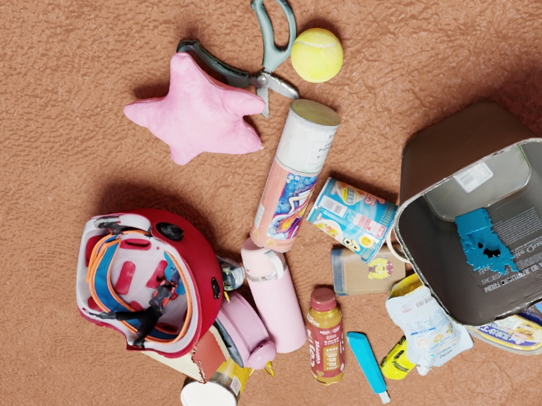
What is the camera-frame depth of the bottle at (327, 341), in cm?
98.5
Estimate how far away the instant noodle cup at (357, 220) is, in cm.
84.6
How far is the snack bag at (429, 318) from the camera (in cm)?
95.0
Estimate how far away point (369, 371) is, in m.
1.04
